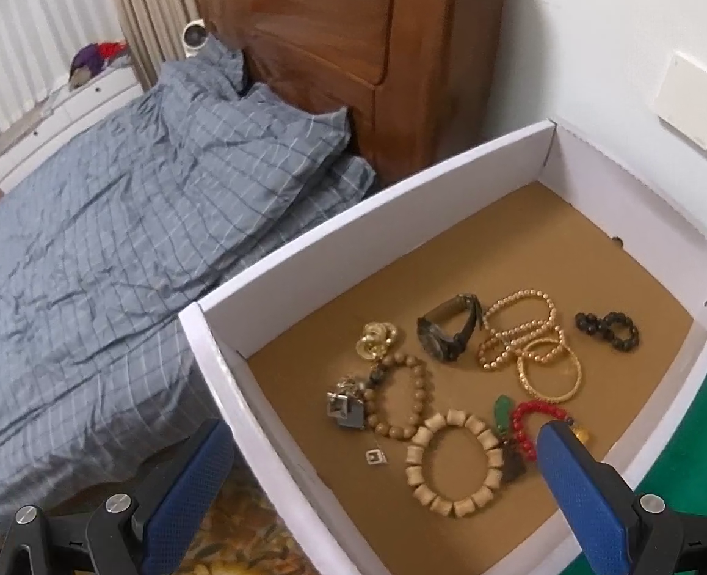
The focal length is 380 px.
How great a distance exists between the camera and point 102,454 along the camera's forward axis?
69.1 cm

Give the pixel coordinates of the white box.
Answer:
[240, 376]

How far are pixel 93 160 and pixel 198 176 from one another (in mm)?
771

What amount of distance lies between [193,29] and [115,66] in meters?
0.869

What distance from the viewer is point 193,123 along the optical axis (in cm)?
107.2

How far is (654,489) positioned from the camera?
23.2 centimetres

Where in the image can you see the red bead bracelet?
(532, 419)

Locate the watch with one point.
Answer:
(447,328)

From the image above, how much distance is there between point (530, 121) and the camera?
0.522 meters

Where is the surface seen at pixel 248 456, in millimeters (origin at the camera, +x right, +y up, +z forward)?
(-68, -105, 216)

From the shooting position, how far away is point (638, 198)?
343mm

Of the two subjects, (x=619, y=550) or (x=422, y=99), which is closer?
(x=619, y=550)

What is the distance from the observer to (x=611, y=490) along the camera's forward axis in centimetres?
6.2

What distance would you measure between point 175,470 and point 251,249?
28.43 inches

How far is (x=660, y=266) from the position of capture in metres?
0.349

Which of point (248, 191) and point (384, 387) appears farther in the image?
point (248, 191)

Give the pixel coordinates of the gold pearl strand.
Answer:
[519,321]

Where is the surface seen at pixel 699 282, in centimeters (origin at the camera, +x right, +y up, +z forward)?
(39.9, 1.7, 30.0)

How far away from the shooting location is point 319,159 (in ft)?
2.447

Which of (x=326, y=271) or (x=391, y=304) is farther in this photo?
(x=391, y=304)

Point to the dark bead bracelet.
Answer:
[609,331]

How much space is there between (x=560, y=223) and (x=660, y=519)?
1.456ft

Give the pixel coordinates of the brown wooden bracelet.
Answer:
(403, 394)
